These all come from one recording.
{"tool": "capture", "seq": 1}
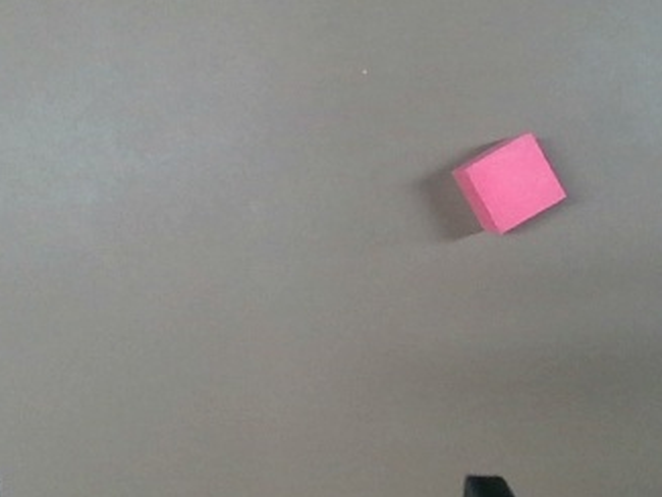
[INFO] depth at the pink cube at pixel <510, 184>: 627 millimeters.
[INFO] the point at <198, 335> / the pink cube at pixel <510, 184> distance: 292 millimeters.
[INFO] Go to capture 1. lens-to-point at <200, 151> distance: 679 millimeters.
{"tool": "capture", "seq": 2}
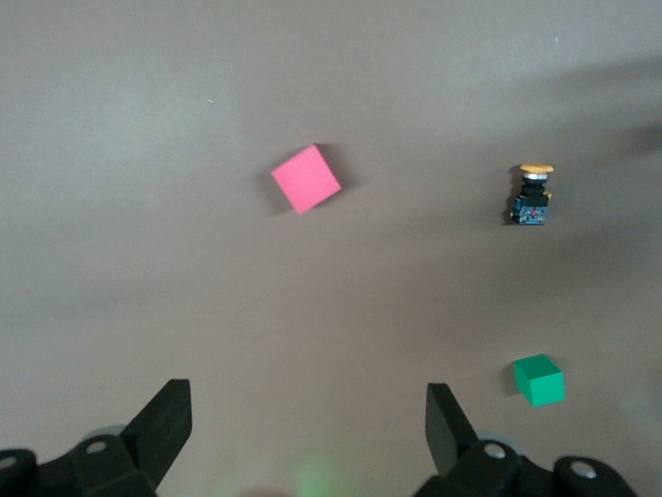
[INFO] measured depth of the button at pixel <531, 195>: 518 millimeters.
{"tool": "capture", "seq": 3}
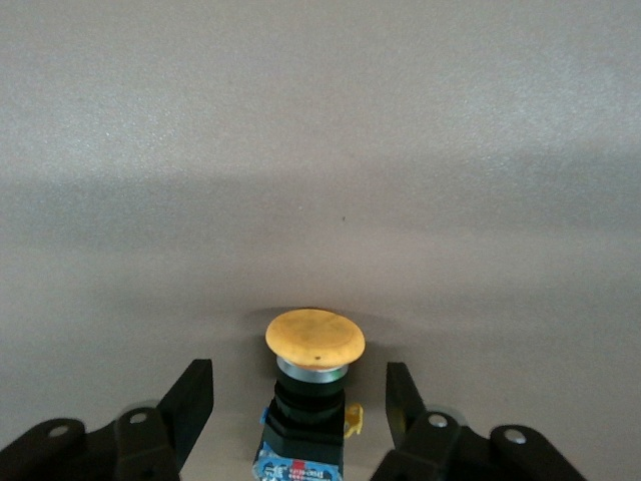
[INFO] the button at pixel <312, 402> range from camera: 150 millimeters.
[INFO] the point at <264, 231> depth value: 165 millimeters.
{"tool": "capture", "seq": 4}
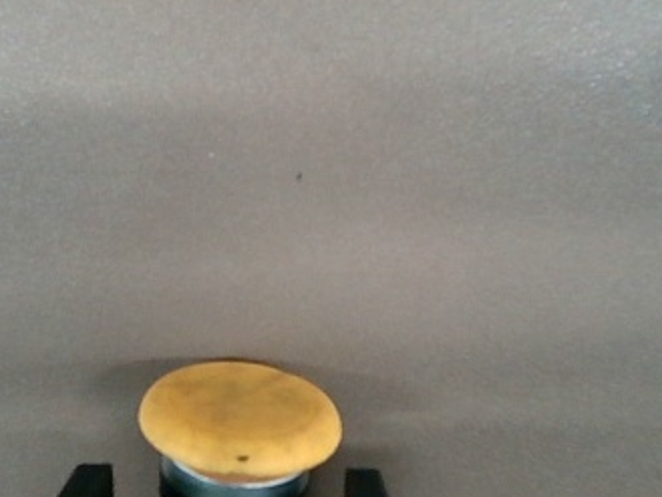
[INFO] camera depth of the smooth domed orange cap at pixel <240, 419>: 146 millimeters.
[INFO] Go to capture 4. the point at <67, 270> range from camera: 162 millimeters.
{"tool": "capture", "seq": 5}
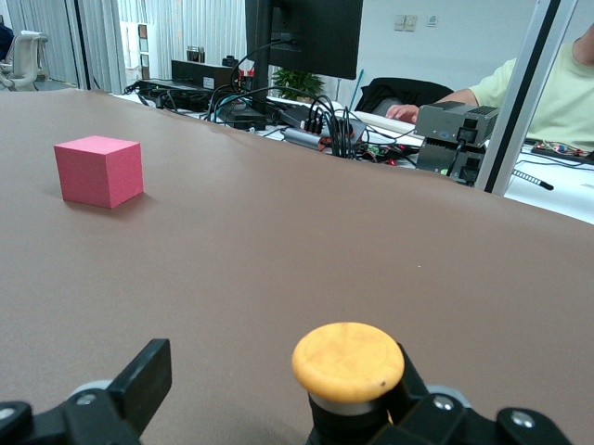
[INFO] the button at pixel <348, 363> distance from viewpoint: 122 millimeters.
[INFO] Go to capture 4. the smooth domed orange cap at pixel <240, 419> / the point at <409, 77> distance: 74 millimeters.
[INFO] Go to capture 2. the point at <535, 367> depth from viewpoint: 596 millimeters.
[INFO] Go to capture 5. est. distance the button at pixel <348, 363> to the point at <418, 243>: 283 millimeters.
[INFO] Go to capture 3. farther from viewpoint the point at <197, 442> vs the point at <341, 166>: The point at <197, 442>.
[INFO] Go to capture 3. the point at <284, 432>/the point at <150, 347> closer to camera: The point at <284, 432>.
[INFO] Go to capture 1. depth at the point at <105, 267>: 684 millimeters.
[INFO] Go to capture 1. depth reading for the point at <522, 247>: 691 millimeters.
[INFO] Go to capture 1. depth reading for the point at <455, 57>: 678 millimeters.
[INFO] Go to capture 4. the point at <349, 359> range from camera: 166 millimeters.
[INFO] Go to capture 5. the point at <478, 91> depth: 1394 millimeters.
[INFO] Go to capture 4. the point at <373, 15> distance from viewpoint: 152 millimeters.
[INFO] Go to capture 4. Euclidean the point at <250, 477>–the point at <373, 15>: 90 millimeters.
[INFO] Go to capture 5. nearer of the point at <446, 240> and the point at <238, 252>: The point at <238, 252>.
